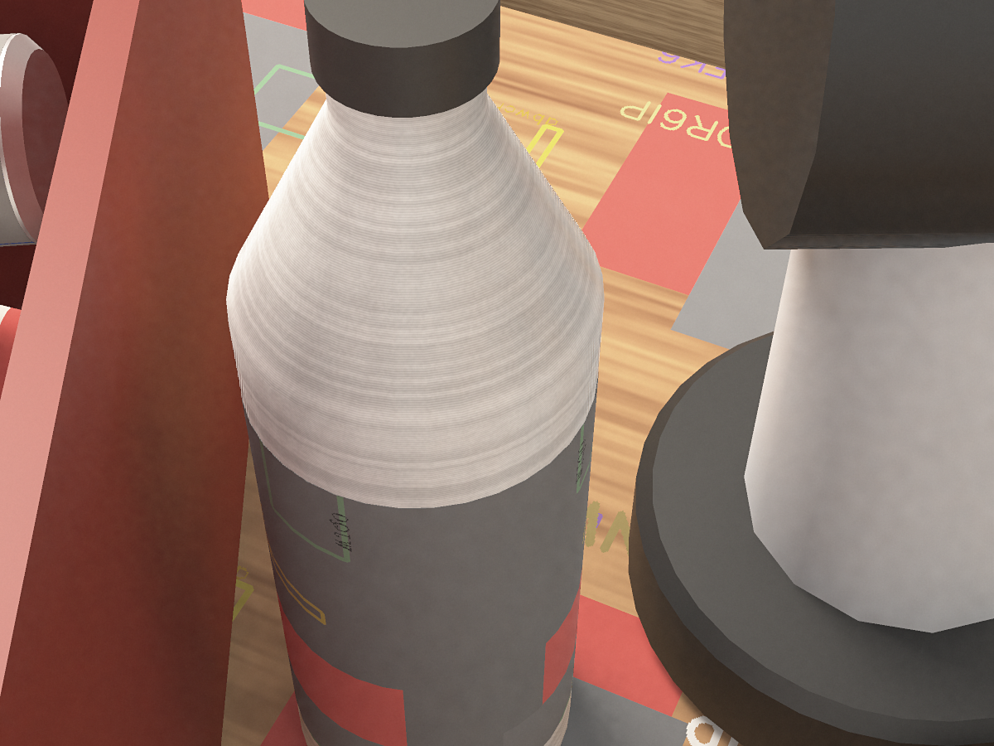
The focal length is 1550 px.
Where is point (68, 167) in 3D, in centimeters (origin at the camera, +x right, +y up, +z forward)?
(-7.4, 3.6, 26.9)

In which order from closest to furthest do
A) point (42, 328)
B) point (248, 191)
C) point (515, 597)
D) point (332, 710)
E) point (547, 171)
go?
point (42, 328) → point (515, 597) → point (332, 710) → point (248, 191) → point (547, 171)

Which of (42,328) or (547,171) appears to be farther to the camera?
(547,171)

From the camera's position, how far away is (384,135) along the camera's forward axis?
240mm

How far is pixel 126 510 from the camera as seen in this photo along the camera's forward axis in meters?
0.28

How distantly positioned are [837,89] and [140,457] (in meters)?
0.14

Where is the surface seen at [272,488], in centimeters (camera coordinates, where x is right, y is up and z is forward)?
(-4.3, -2.2, 29.5)

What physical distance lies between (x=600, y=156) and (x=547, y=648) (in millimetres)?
241

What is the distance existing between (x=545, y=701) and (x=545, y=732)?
1.5cm

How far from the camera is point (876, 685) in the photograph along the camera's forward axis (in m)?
0.36

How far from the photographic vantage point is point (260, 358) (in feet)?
0.88

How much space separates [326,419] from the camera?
0.26 meters

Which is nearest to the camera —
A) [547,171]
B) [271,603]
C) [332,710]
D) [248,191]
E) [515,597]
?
[515,597]

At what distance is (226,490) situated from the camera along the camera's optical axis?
1.316 ft

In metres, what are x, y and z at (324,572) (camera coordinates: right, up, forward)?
(-0.034, -0.039, 0.301)

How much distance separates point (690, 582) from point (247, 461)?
0.14 meters

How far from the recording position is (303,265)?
0.842 ft

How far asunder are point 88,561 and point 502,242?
0.278 feet

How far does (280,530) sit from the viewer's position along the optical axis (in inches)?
12.01

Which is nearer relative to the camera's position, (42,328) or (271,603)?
(42,328)

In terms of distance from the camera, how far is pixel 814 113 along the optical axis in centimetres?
24.0

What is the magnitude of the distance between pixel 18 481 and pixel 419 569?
8.9 cm

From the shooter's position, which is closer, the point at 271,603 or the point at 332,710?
the point at 332,710
